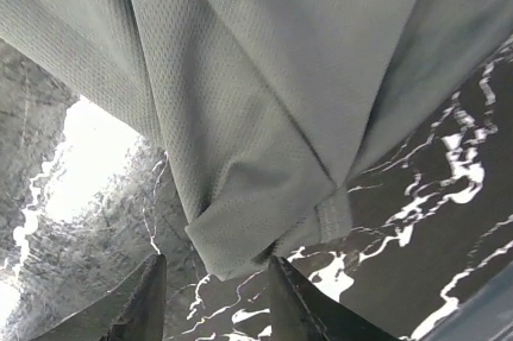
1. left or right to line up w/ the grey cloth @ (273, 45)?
Easy: right.
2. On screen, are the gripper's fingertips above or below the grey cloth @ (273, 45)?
The gripper's fingertips appear below the grey cloth @ (273, 45) in the 2D image.
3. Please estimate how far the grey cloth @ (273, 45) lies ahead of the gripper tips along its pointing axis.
About 50 mm.
